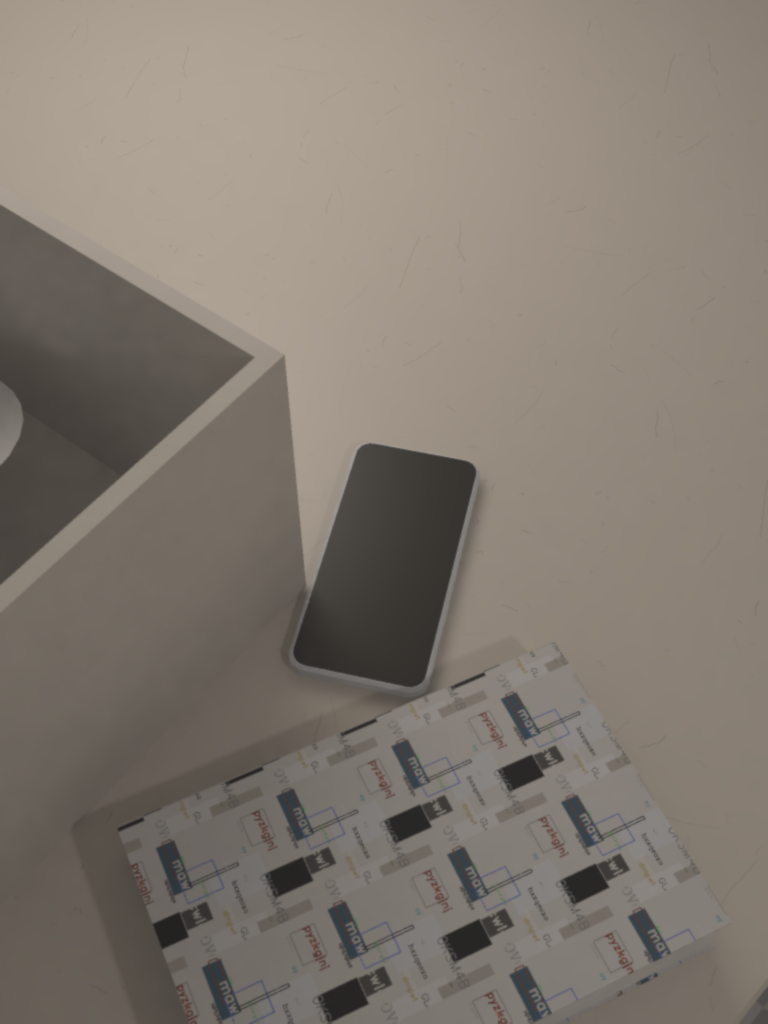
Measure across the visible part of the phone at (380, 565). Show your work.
Actual size ≈ 6.8 cm
Endpoints: (321, 551), (453, 584)
Size in the image = sqrt((453 - 321)^2 + (584 - 551)^2) = 136 px
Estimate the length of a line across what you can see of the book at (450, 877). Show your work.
Actual size ≈ 21.0 cm
Endpoints: (179, 993), (649, 794)
Size in the image = sqrt((649 - 179)^2 + (993 - 794)^2) = 510 px
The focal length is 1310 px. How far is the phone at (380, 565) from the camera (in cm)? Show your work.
Depth = focal length * actual size / size in the image = 1310 * 6.8 / 136 = 65.5 cm
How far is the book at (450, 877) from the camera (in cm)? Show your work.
Depth = focal length * actual size / size in the image = 1310 * 21.0 / 510 = 53.9 cm
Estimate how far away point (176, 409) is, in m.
0.596
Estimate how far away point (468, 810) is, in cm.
55.4
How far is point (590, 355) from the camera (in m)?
0.748
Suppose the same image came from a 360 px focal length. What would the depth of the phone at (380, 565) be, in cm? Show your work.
Depth = focal length * actual size / size in the image = 360 * 6.8 / 136 = 18.0 cm
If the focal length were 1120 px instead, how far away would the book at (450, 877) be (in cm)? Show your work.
Depth = focal length * actual size / size in the image = 1120 * 21.0 / 510 = 46.1 cm
